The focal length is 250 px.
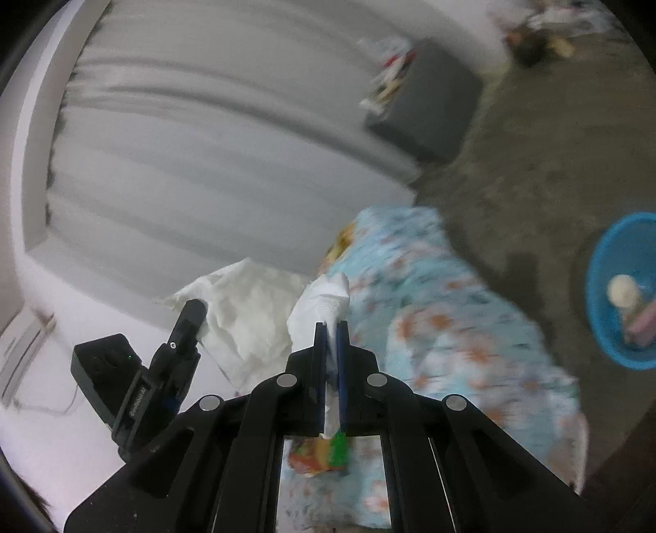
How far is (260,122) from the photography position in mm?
990

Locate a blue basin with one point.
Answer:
[607, 328]

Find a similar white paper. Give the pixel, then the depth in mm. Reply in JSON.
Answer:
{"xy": [324, 299], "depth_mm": 141}

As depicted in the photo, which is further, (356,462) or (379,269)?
(379,269)

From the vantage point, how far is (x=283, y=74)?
92.1cm

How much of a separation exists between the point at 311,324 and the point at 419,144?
3.487 feet

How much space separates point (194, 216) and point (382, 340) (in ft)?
4.140

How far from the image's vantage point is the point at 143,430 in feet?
0.499

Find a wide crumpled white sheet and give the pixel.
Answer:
(242, 312)

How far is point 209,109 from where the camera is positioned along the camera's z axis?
0.921 m

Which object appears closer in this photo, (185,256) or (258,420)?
(258,420)

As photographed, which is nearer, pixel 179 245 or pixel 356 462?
pixel 356 462

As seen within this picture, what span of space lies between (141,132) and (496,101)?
172.4 cm

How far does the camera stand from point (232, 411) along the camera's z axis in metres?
0.069

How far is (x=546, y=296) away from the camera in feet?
1.538

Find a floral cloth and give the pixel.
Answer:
(451, 328)

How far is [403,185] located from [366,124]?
0.362 metres

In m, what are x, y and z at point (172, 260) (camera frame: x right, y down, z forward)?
(-0.952, -0.061, 1.296)

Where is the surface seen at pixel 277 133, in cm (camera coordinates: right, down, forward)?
(-25.5, -63.2, 102.7)

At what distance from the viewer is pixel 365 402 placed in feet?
0.246

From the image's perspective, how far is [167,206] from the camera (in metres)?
1.150
